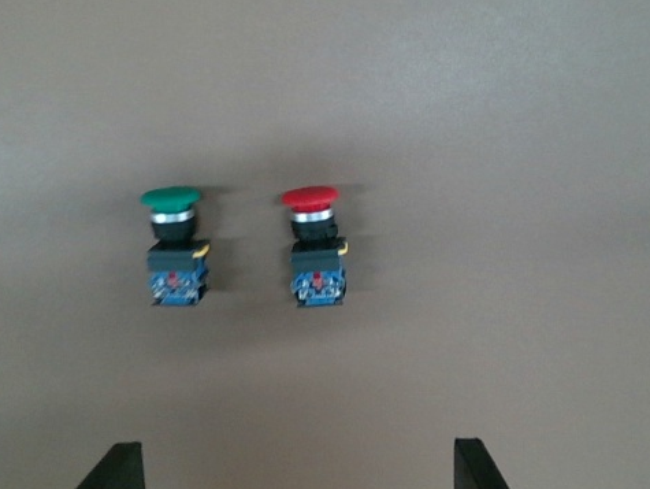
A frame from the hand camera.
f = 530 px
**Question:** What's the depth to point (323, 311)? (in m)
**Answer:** 0.392 meters

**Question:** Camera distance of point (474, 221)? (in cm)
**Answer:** 36.8 centimeters

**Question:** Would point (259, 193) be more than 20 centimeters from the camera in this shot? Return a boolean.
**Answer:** true

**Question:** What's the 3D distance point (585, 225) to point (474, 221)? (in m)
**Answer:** 0.076 meters

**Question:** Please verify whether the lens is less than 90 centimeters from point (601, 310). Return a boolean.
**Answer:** true

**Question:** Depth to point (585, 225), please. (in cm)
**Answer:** 36.3 centimeters

